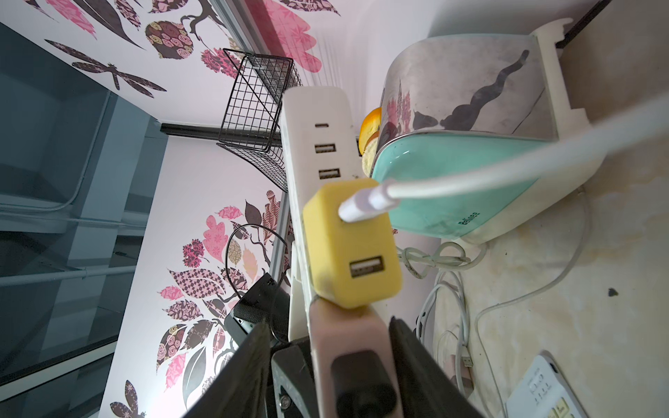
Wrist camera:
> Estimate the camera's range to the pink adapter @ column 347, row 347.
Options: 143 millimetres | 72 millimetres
72 millimetres
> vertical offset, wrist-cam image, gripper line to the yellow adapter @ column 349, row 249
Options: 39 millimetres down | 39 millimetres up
39 millimetres up
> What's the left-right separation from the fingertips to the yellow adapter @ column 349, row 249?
7 millimetres right
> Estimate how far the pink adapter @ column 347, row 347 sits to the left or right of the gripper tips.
6 millimetres right
